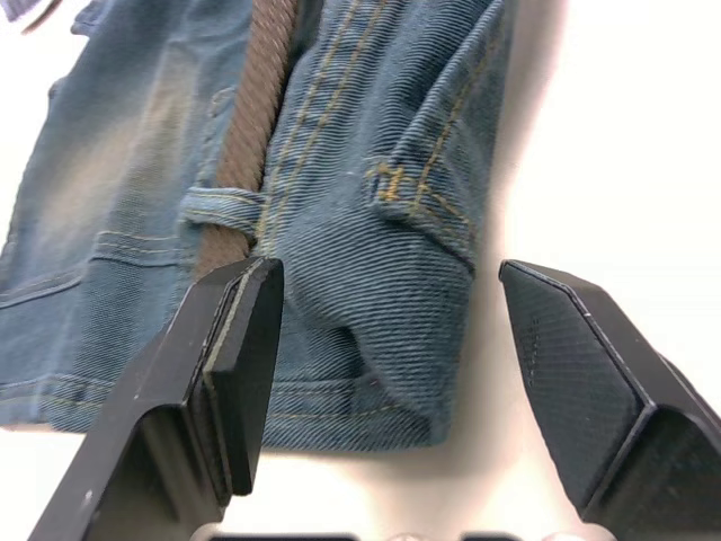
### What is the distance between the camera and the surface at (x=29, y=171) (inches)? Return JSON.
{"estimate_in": 8.4}

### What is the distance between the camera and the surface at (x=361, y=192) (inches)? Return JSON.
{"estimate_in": 3.6}

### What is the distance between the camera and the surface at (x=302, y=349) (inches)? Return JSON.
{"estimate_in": 4.9}

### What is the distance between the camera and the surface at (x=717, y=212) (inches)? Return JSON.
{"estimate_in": 3.9}

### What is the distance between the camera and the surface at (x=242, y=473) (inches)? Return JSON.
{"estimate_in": 2.4}

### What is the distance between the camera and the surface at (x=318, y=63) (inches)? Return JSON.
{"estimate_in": 5.1}

